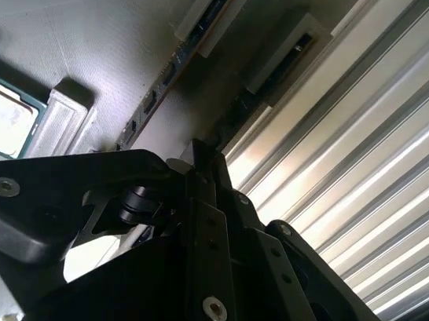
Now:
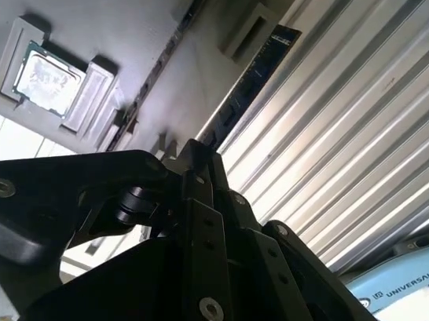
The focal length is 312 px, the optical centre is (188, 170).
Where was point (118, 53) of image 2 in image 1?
[94, 76]
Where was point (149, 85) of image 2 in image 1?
[138, 124]
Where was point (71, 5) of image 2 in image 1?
[24, 6]
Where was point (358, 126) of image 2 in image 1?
[411, 176]
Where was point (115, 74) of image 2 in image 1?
[89, 106]
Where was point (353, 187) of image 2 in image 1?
[394, 245]
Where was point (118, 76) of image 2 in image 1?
[94, 107]
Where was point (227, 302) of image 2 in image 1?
on the gripper
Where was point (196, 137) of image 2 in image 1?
hidden
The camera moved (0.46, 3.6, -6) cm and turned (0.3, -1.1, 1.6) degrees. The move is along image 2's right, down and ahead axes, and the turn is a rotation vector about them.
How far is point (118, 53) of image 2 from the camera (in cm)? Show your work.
Same point in image 1: (94, 76)
Lens distortion: small
Corrected for the turn = (94, 76) rotated by (-0.3, 1.1, -1.6) degrees = (98, 81)
Disparity in y = 81 - 53 = 28 px
Pixels from centre = 81 - 170 = -89 px
Depth = (focal length * move down - pixels from centre * move ahead) / disparity = (312 * 3.6 - (-89) * (-6)) / 28 = (1123.2 - 534) / 28 = 589.2 / 28 = 21.0 cm
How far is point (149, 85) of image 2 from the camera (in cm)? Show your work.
Same point in image 1: (138, 124)
Lens distortion: small
Corrected for the turn = (138, 124) rotated by (-0.3, 1.1, -1.6) degrees = (143, 127)
Disparity in y = 127 - 85 = 42 px
Pixels from centre = 127 - 170 = -43 px
Depth = (focal length * move down - pixels from centre * move ahead) / disparity = (312 * 3.6 - (-43) * (-6)) / 42 = (1123.2 - 258) / 42 = 865.2 / 42 = 20.6 cm
